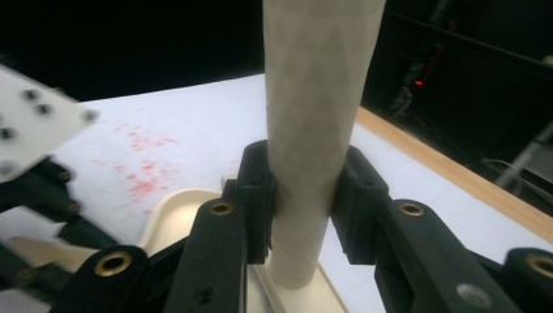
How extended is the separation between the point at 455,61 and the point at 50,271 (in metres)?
1.891

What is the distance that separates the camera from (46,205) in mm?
170

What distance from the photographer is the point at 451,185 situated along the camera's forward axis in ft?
1.202

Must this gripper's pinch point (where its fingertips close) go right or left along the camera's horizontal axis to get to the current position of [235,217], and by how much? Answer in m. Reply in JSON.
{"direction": "left", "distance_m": 0.019}

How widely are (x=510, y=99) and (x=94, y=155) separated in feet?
5.522

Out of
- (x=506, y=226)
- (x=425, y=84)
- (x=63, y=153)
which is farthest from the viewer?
(x=425, y=84)

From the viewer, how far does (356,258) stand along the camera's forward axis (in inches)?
3.22

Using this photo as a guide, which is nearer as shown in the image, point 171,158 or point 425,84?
point 171,158

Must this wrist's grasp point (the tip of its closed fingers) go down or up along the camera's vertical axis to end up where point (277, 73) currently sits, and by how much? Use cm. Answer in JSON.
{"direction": "up", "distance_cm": 2.5}

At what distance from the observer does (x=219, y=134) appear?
36.7cm

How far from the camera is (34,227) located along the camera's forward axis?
22.2 centimetres

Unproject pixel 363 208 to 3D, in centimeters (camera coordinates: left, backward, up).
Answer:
(-2.4, -7.7, -1.4)

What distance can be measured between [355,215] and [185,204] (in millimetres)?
208

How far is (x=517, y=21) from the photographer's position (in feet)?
4.371

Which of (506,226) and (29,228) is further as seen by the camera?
(506,226)

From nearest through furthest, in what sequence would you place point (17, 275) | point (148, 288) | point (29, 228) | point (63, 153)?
point (148, 288)
point (17, 275)
point (29, 228)
point (63, 153)

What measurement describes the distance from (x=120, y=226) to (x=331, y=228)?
18.9 cm

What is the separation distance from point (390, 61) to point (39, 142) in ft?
5.306

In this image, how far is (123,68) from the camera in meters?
0.743

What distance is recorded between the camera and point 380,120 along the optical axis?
20.19 inches

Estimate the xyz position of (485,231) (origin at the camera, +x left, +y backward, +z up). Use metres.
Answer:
(-0.232, -0.311, -0.083)

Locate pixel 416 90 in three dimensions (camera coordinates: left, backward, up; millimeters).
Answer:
(-893, -1792, 416)

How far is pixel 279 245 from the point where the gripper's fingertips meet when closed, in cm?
3.1

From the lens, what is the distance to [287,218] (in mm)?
94

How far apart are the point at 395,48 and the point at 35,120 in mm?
1623

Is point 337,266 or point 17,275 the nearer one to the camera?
point 17,275

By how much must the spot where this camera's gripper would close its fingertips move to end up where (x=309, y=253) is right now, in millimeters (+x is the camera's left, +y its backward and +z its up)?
(-5, -5, -34)
